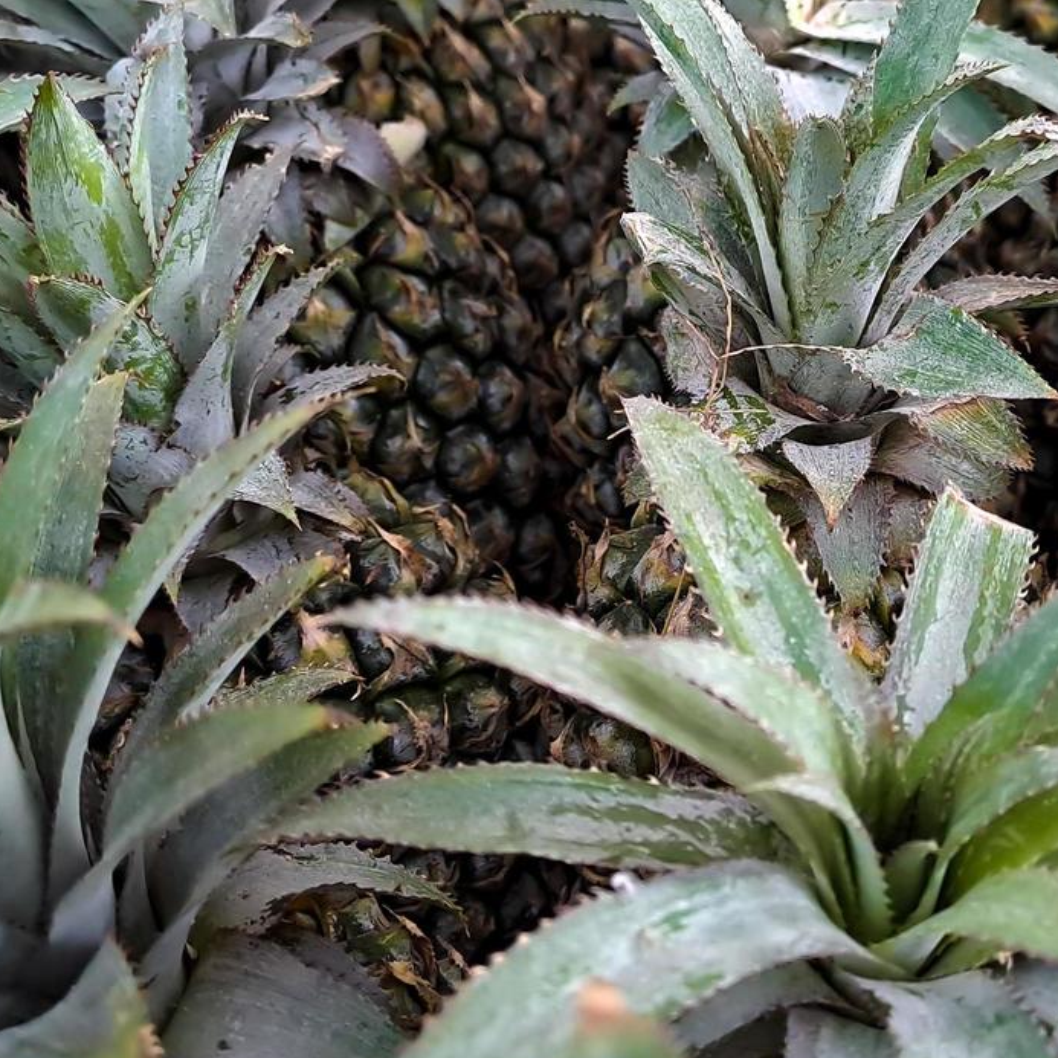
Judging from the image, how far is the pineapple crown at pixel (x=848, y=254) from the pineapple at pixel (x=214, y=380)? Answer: 0.17 metres
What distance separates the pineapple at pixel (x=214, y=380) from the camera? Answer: 0.45 metres
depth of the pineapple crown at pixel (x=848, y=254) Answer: 0.42 metres
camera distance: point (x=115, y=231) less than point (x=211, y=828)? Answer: Nope
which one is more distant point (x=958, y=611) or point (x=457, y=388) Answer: Point (x=457, y=388)
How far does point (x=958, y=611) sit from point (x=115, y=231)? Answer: 0.23 metres
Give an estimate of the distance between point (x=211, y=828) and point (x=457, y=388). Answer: 0.22 metres
